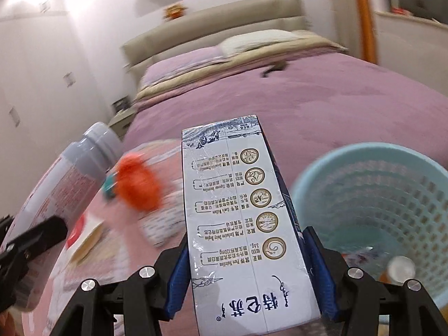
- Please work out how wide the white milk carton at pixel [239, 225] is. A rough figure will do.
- 6 centimetres
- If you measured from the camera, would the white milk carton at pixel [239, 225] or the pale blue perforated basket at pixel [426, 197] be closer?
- the white milk carton
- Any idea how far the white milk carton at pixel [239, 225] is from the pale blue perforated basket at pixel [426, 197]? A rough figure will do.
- 33 centimetres
